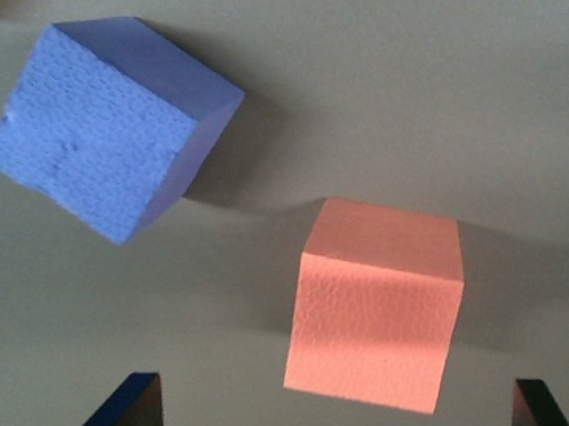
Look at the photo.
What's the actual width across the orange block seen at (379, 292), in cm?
~5.8cm.
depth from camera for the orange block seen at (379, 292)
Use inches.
~8.4in.
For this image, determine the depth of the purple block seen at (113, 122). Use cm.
~20.3cm.
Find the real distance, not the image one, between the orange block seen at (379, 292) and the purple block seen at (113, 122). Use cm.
~10.9cm.
